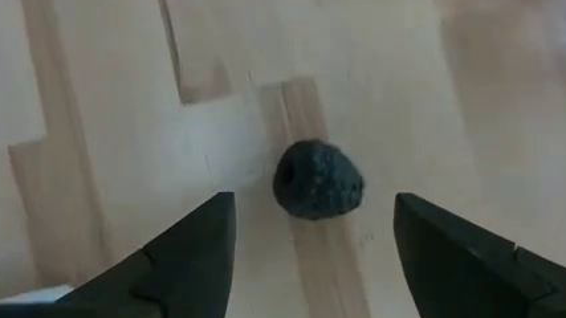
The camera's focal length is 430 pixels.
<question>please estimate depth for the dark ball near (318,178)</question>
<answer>about 12.2 centimetres</answer>
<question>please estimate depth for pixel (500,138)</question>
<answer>about 14.0 centimetres</answer>
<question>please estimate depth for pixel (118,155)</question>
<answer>about 13.7 centimetres</answer>
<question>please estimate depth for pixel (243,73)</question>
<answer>about 13.8 centimetres</answer>
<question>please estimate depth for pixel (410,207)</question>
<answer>about 9.8 centimetres</answer>
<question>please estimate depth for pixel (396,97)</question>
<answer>about 13.9 centimetres</answer>
